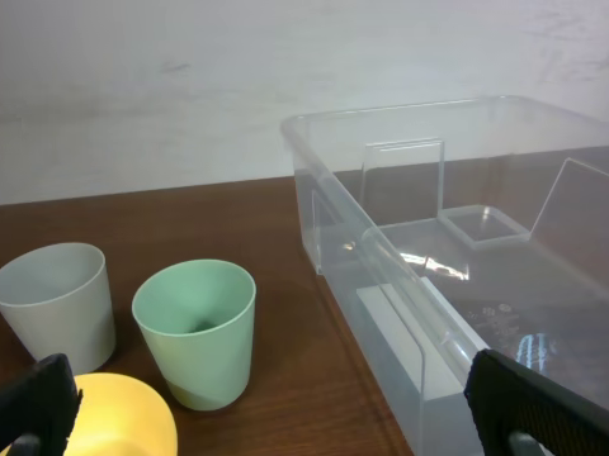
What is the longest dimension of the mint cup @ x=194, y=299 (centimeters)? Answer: around 10.1 centimeters
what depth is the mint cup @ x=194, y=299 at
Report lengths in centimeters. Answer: around 30.7 centimeters
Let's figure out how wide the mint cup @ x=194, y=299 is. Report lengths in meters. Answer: around 0.066 meters
